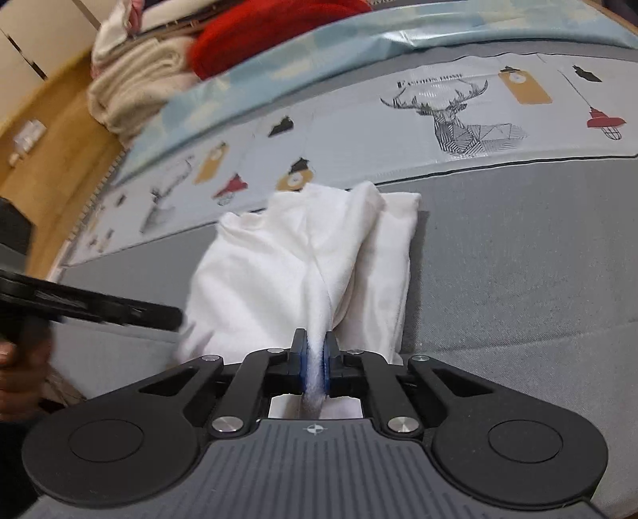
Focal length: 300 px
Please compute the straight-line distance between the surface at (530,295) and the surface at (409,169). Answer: 0.208 m.
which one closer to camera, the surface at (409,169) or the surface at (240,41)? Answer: The surface at (409,169).
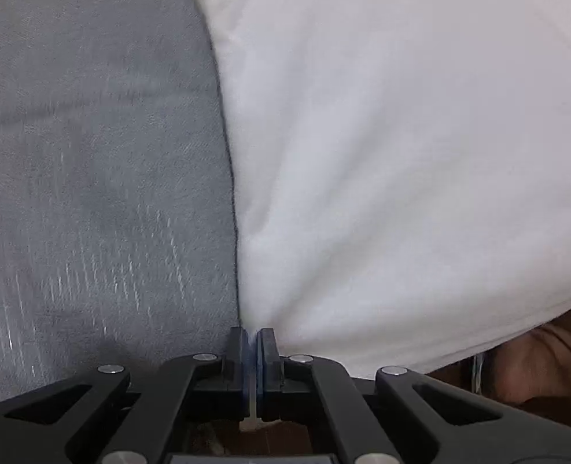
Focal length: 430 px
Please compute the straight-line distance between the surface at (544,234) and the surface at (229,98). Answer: 0.201 m.
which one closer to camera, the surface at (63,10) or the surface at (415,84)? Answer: The surface at (63,10).
